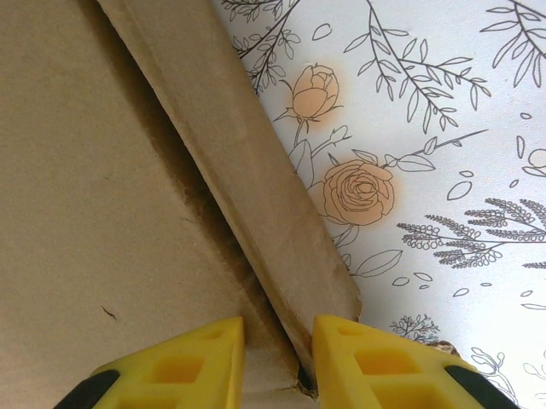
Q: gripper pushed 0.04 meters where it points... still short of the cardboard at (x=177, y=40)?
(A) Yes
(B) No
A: (B)
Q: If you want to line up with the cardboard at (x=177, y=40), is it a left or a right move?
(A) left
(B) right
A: (A)
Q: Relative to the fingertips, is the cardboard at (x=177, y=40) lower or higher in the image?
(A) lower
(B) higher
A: (B)
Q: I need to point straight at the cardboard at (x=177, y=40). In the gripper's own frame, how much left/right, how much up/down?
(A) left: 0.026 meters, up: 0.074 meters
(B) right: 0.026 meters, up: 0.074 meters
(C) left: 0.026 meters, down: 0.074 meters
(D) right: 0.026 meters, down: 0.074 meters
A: (A)
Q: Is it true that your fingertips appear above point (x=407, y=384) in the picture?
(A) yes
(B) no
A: (A)
